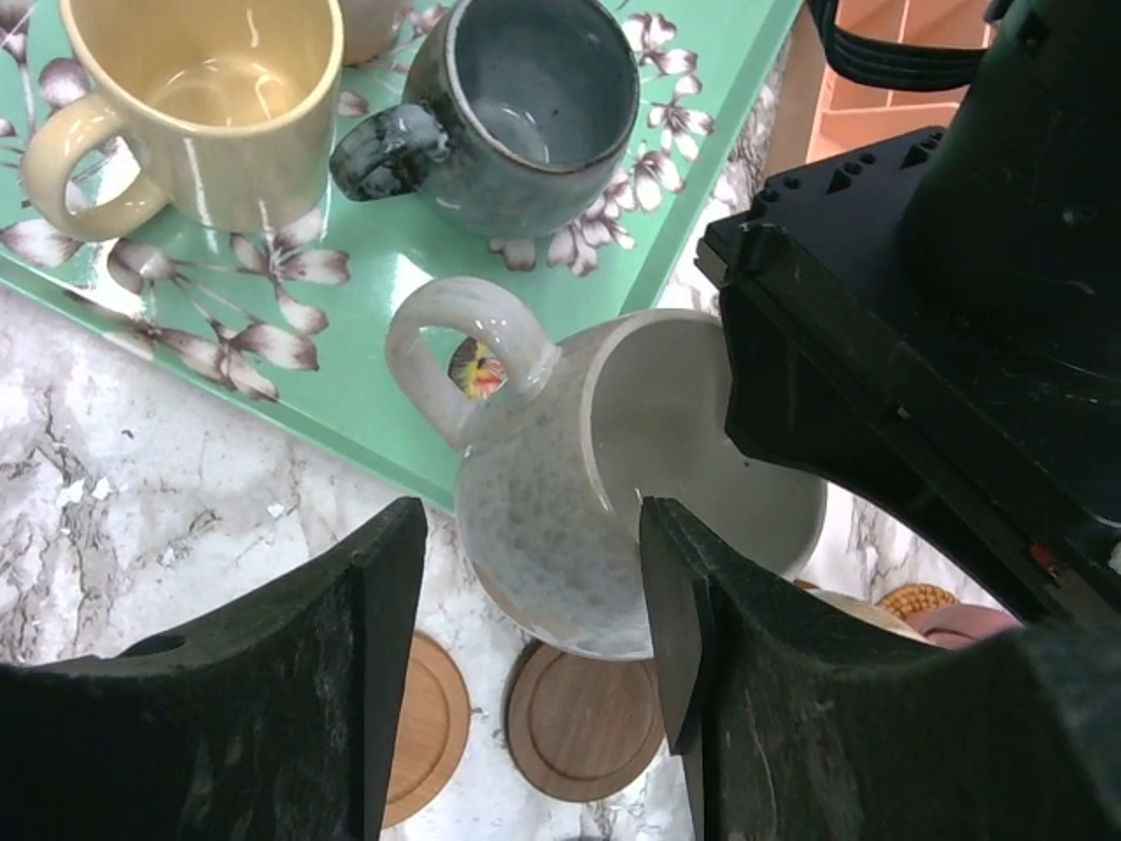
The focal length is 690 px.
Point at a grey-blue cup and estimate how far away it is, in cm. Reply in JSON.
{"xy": [547, 123], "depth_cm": 32.6}
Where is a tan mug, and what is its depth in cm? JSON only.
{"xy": [216, 88], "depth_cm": 29.0}
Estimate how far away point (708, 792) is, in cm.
8.8
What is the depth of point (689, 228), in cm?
36.8
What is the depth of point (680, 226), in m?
0.371
